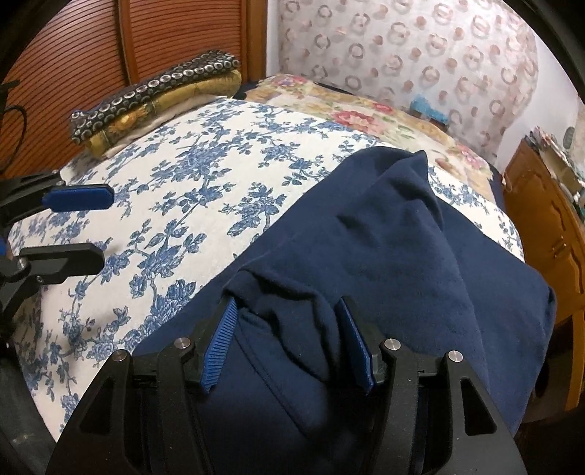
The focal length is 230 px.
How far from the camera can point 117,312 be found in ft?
0.409

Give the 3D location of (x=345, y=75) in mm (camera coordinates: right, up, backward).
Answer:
(511, 1451, -1510)

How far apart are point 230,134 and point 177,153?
0.226ft

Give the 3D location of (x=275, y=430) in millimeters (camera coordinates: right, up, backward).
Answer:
(-5, -90, -80)

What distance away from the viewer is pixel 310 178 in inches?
7.83

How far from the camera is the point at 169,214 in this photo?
0.572 ft

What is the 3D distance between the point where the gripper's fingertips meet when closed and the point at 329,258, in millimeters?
37

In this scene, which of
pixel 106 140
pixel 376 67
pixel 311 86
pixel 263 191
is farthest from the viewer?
pixel 376 67

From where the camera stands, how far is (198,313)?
118 mm

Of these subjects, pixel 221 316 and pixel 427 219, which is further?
pixel 427 219

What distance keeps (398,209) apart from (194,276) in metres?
0.146

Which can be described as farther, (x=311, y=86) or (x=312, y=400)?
(x=311, y=86)

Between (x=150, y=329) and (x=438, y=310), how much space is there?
17.3cm

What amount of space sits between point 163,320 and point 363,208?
0.505ft

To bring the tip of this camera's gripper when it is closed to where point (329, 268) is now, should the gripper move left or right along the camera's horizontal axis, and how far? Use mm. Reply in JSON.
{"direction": "right", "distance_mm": 24}

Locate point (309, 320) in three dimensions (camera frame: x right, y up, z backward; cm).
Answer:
(1.1, -3.9, -10.9)

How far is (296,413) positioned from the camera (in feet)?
0.279

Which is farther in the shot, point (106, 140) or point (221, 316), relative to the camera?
point (106, 140)

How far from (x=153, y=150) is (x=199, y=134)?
0.064 metres

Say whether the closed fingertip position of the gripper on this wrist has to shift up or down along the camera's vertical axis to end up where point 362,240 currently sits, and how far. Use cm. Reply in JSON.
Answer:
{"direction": "up", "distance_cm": 3.8}

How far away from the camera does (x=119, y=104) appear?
20.1 centimetres

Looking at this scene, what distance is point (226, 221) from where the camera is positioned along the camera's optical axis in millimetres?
169

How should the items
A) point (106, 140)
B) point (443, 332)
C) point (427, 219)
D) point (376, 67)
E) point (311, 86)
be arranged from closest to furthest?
point (443, 332), point (427, 219), point (106, 140), point (311, 86), point (376, 67)

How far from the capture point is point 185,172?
0.670ft

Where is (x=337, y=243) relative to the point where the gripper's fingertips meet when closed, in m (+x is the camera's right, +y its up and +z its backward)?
(0.031, 0.036, -0.009)

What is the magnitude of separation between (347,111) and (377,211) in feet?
3.487

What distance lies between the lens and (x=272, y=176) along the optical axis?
200mm
